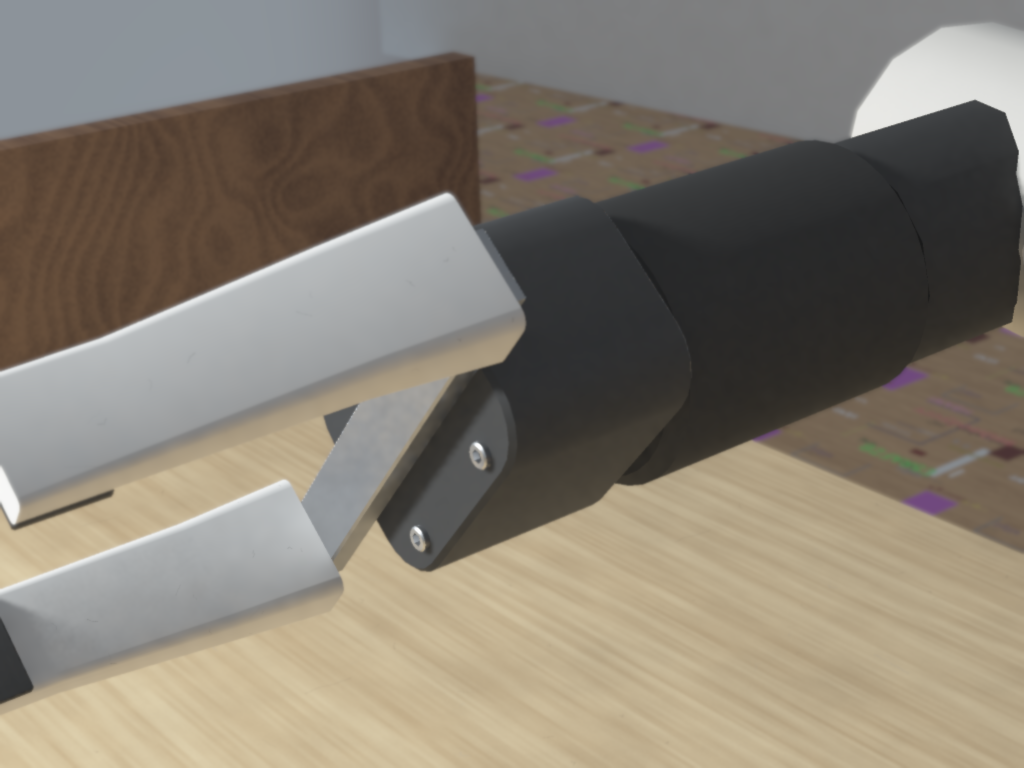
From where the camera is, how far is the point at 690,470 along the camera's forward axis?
91.7 cm

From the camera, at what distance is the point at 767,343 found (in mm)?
363

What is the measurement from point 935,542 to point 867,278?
484mm

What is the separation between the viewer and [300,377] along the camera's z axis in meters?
0.28

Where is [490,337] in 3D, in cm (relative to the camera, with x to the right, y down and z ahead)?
(-0.3, -0.7, 29.6)

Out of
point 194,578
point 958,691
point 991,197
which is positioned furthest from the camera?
point 958,691

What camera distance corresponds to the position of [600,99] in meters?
4.69

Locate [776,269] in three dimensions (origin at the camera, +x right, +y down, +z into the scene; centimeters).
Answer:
(5.1, -2.2, 36.6)

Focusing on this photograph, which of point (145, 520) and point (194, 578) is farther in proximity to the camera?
point (145, 520)

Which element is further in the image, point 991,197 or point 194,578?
point 991,197

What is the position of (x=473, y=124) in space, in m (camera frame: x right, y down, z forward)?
(-0.022, -0.148, 1.082)

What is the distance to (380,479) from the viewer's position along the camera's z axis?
0.35 meters

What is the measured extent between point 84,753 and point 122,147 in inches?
14.03

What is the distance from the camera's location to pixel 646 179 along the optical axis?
13.174ft

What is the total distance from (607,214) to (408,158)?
70.6 centimetres

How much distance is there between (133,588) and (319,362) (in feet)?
0.32

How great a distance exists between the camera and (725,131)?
14.320 feet

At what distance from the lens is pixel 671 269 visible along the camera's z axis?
35.5cm

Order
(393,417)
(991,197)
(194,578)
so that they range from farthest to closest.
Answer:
(991,197), (194,578), (393,417)

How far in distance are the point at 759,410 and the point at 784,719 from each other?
0.36 metres

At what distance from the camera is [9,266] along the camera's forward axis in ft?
3.04

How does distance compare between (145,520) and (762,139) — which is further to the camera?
(762,139)

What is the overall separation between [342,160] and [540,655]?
0.37 meters
